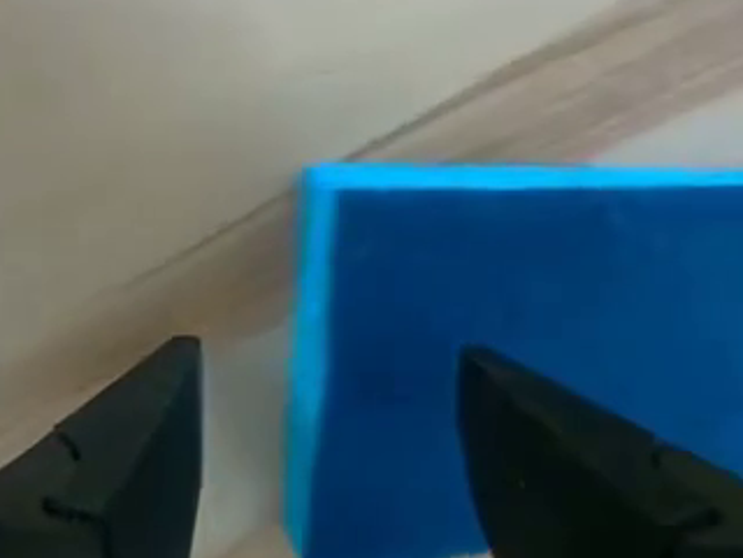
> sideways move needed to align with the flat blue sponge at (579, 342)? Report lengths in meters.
right by 0.038 m
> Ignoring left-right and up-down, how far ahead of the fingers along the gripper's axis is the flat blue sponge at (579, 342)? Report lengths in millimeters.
roughly 9 mm
